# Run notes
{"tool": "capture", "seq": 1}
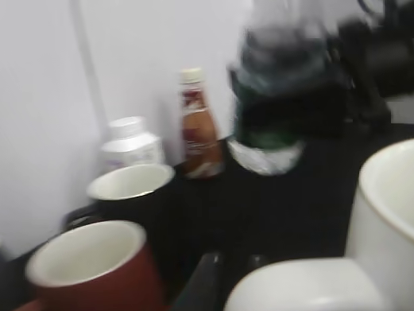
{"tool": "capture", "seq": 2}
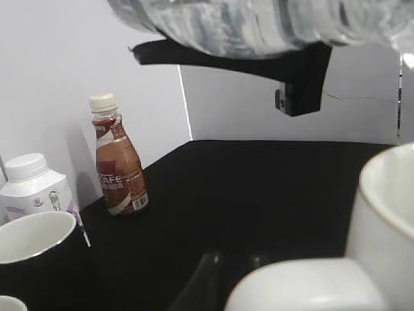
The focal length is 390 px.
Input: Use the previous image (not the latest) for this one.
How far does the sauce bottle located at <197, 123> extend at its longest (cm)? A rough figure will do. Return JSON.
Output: {"estimate_cm": 16}
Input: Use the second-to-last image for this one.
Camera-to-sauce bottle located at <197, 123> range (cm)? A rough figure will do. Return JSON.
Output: {"estimate_cm": 58}
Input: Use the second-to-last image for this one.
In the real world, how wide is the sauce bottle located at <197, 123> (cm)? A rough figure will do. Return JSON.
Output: {"estimate_cm": 5}
